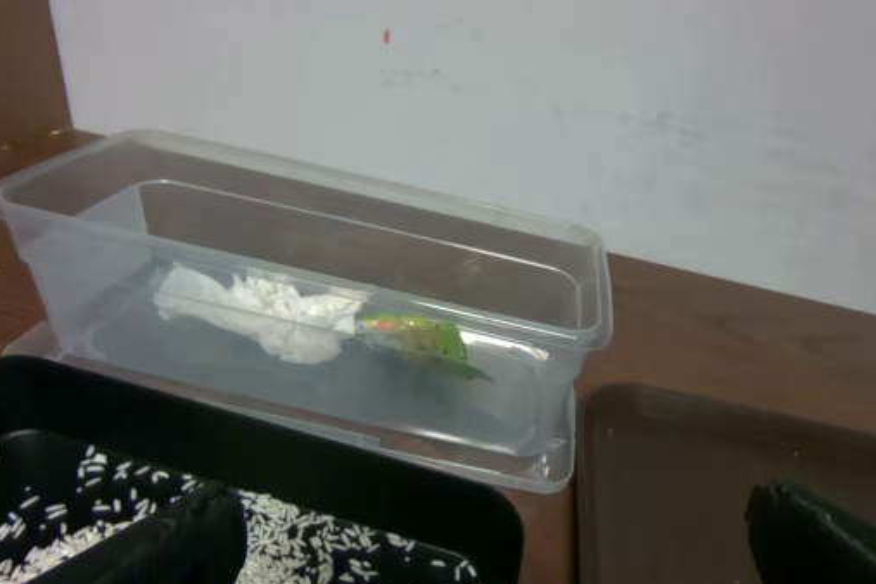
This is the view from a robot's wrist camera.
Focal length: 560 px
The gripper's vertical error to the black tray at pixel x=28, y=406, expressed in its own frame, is 0.094 m down.
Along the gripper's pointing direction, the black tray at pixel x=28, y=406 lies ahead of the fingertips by 0.159 m.
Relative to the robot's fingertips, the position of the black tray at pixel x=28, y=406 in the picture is higher.
